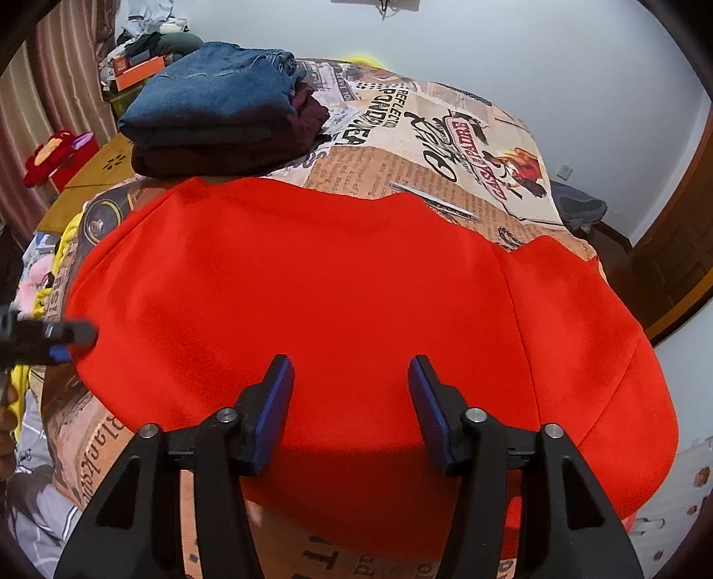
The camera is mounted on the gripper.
(1) Find the depth of pixel (284, 388). (Unit: centimeters)
Solution: ~10.1 centimeters
(2) How far is pixel (458, 222) from me, looking through this camera, in centimeters?
Solution: ~30.4 centimeters
(3) Verify: pixel (338, 79) has smaller depth from the camera than the large red fabric garment at pixel (338, 285).
Solution: no
(4) Does the photo show a newspaper-print bedsheet?
Solution: yes
